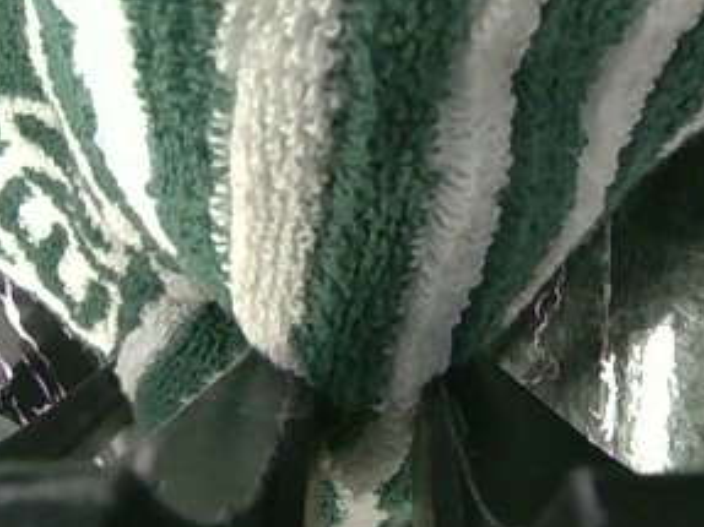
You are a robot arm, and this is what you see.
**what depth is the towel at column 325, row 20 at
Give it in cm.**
7.2

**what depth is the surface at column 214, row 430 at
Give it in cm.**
9.0

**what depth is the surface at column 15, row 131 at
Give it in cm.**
16.9

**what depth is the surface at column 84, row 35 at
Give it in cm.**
8.3

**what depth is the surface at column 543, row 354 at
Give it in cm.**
18.2

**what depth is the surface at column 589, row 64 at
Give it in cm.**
7.9

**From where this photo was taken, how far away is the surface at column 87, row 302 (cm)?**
17.5

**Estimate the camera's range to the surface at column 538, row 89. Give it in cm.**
8.0

